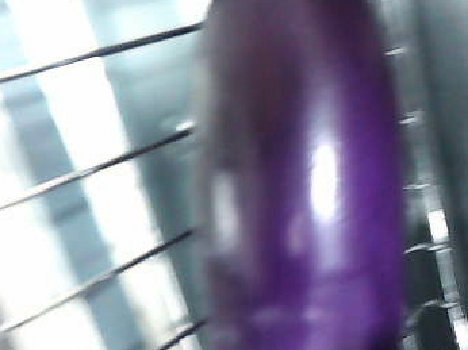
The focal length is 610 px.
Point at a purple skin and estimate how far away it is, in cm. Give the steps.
Location: (300, 272)
Opposite edges: (203, 243), (402, 243)
Size in the image = 402 - 203 = 199 px
Real size ≈ 3.9 cm
Distance from the camera = focal length * real size / size in the image = 610 * 3.9 / 199 = 12.0 cm
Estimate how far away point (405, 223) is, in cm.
11.7
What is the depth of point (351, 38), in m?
0.104
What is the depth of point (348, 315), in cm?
11.1
